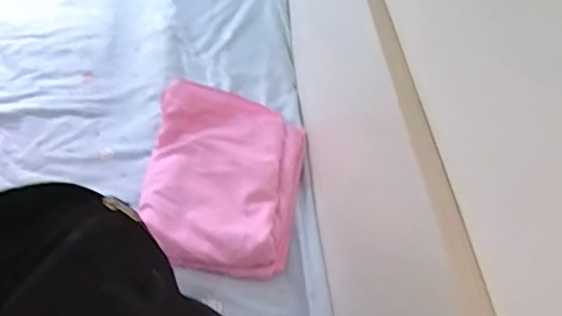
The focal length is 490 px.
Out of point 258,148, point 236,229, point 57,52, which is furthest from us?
point 57,52

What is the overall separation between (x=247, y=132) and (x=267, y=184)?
0.134 m

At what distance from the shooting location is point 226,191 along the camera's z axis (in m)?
1.003

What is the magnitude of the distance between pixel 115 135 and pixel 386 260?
0.711 metres

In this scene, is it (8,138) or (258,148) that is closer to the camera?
(258,148)

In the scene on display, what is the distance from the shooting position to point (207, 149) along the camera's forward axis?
41.25 inches

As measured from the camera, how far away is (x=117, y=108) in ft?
4.065

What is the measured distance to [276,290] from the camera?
91.8 cm

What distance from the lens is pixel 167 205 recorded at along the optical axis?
39.20 inches

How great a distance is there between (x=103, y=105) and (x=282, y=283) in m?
0.660

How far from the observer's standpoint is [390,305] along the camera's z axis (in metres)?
0.821

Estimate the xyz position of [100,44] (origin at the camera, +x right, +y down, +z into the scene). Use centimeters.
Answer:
(-50.1, -31.7, 137.7)

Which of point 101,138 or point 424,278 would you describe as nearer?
point 424,278

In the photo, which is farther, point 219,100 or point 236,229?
point 219,100

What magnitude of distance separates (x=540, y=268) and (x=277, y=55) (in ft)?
2.616

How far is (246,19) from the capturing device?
1430 millimetres

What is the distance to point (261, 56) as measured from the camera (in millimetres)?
1308

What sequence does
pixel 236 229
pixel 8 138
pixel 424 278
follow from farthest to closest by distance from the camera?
pixel 8 138
pixel 236 229
pixel 424 278

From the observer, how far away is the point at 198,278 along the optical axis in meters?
0.957

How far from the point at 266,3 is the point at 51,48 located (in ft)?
1.995

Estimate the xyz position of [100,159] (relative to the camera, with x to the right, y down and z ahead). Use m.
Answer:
(-0.416, 0.004, 1.142)

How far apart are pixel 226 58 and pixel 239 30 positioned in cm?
11.0

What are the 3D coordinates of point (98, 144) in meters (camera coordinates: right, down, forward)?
(-0.431, -0.032, 1.171)
